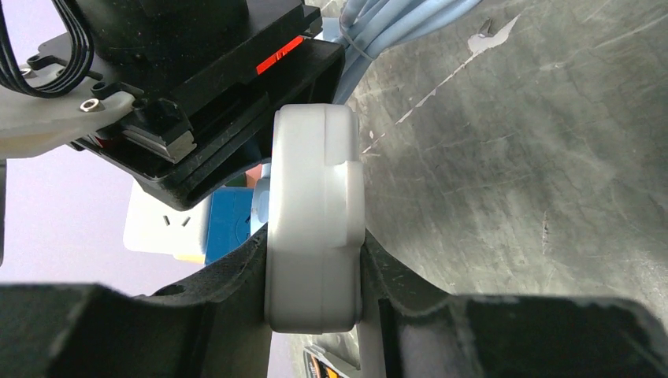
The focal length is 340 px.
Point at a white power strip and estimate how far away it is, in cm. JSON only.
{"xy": [168, 231], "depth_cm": 23.9}
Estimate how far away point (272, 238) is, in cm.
10.9
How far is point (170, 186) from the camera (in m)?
0.104
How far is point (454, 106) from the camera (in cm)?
21.1
